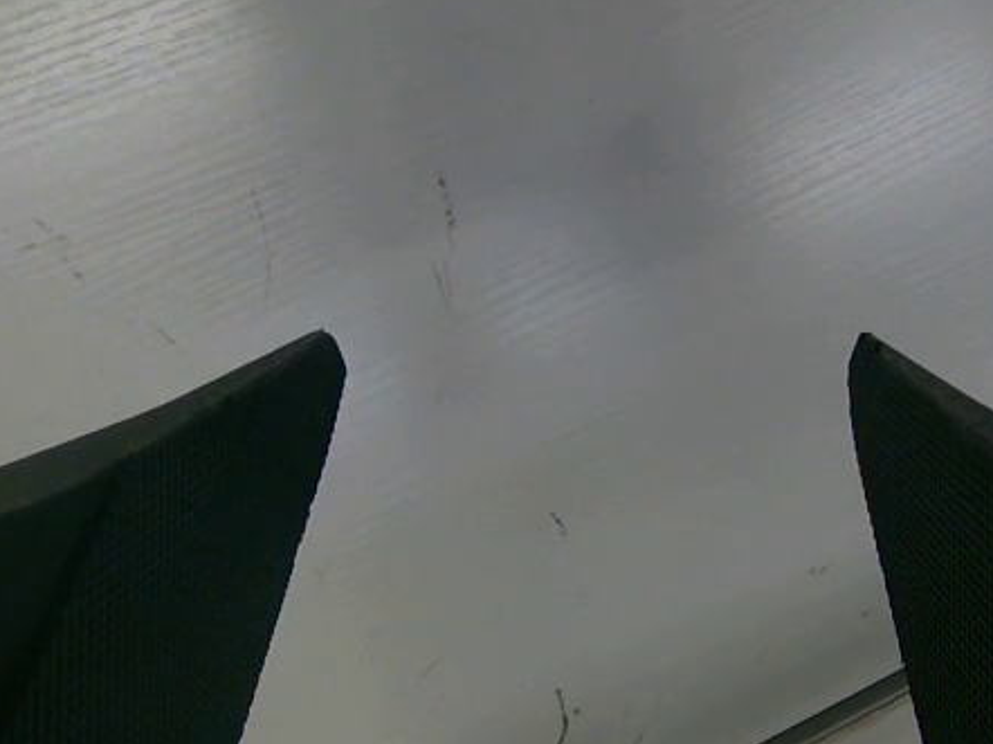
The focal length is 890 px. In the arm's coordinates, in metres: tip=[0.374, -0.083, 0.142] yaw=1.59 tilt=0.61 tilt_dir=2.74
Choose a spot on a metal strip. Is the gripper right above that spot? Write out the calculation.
Metal strip: pixel (845, 713)
Where the gripper would land: (486, 168)
Offset right in the picture ≈ 0.153 m
Offset up in the picture ≈ -0.270 m
Picture right, in the arm's axes = (cos(yaw), sin(yaw)) = (cos(1.59), sin(1.59)) = (-0.019, 1.000)
Picture up, in the arm's axes = (-sin(yaw), cos(yaw)) = (-1.000, -0.019)
Move = offset right · picture right + offset up · picture up = 0.153 · (-0.019, 1.000) + (-0.270) · (-1.000, -0.019) = (0.267, 0.158) m
Target = tip + move = (0.374, -0.083) + (0.267, 0.158) = (0.641, 0.075) m
Length of the move = √(0.267² + 0.158²) = 0.310 m
Lined up (within 0.02 m)? 0.310 ≥ 0.02, so no
